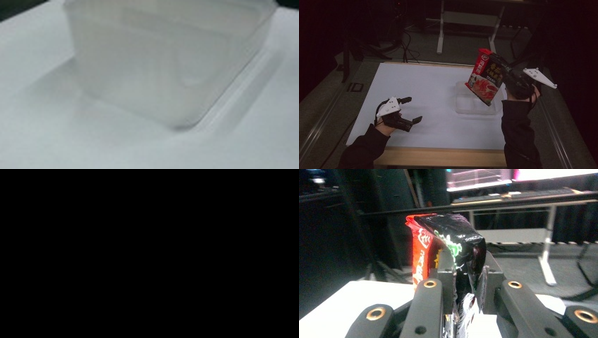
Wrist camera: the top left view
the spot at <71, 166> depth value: 30.3 centimeters
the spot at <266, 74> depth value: 42.1 centimeters
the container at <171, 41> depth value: 28.6 centimeters
